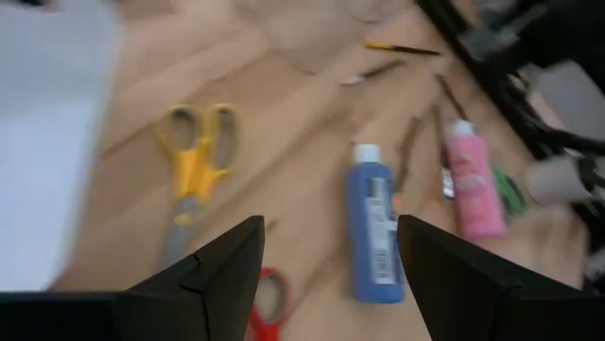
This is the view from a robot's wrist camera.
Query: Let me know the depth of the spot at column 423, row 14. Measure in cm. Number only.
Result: 53.3
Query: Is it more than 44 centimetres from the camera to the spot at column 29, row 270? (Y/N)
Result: N
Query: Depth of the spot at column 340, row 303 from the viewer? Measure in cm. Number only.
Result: 30.3
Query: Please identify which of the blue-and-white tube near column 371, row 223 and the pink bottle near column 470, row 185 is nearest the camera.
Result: blue-and-white tube
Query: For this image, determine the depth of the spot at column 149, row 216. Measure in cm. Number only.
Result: 24.9
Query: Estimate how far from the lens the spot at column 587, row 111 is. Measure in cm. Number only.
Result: 83.0
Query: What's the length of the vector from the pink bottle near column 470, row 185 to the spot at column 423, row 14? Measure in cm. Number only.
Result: 32.2
